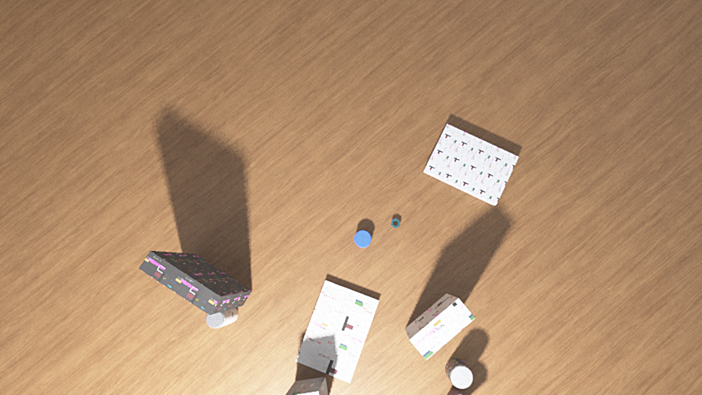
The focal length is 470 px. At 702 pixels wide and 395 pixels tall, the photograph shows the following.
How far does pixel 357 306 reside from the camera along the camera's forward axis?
139.0 cm

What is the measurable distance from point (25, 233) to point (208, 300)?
0.783m

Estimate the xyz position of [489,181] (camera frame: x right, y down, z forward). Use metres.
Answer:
(0.415, -0.048, 1.416)

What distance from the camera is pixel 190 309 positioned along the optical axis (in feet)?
4.709

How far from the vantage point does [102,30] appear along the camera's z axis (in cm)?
158.8

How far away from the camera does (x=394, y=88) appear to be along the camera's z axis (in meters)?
1.502

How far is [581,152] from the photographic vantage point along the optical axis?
144.0 cm

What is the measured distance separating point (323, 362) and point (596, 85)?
3.894ft

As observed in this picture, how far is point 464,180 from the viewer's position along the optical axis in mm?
1421

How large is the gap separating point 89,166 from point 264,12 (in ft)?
2.486

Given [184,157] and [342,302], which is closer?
[342,302]

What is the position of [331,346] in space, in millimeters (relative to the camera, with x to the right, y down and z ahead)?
(-56, 435, 1377)

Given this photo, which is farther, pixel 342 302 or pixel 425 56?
pixel 425 56

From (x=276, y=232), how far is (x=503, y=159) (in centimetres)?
72.3

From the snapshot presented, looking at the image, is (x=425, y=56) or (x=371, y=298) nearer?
(x=371, y=298)

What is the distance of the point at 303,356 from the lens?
1378mm

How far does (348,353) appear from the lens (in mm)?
1372
